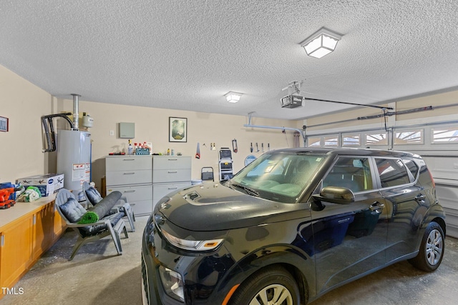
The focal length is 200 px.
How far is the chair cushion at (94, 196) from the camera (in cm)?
337.3
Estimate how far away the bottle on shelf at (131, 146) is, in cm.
461.3
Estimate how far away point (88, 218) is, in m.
2.533
